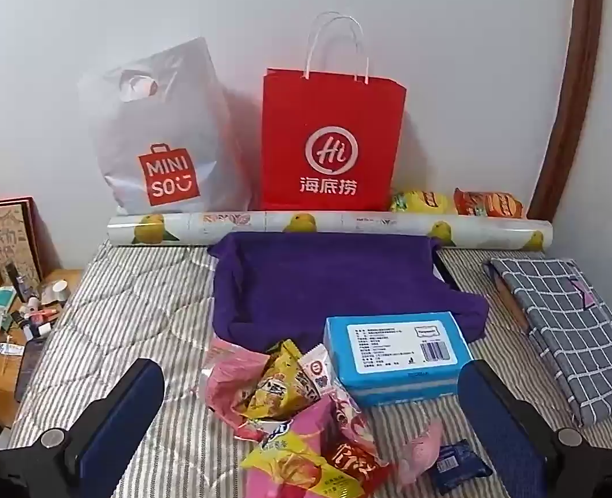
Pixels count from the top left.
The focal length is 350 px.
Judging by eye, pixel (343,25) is 553 mm from the camera.
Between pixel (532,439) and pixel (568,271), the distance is 660 mm.
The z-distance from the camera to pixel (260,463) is 247 mm.
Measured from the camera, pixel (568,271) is 543 mm away.
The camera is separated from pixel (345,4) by 530 mm.
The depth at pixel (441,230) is 595 mm.
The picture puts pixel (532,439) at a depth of 63 mm.
